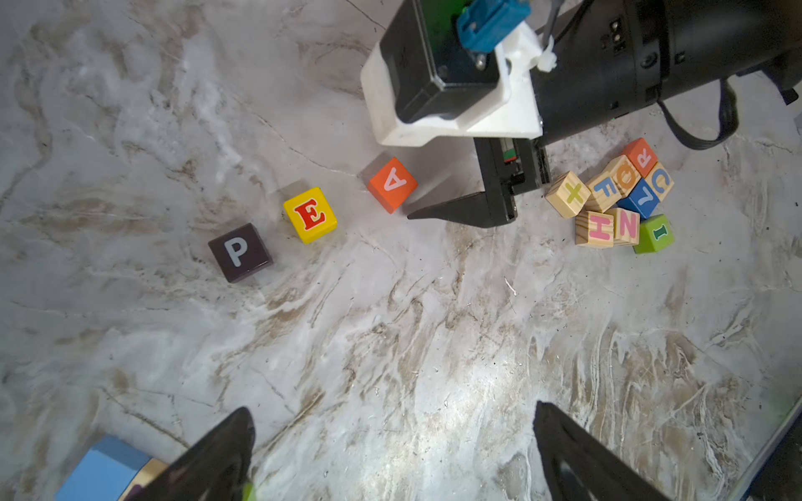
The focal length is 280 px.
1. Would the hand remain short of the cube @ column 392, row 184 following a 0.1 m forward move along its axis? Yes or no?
Yes
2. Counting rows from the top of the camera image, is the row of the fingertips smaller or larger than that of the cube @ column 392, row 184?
The row number is larger for the fingertips.
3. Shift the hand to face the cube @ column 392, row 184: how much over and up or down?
The move is 0.003 m left and 0.038 m up.
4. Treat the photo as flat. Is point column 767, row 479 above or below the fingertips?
Point column 767, row 479 appears below the fingertips in the photo.
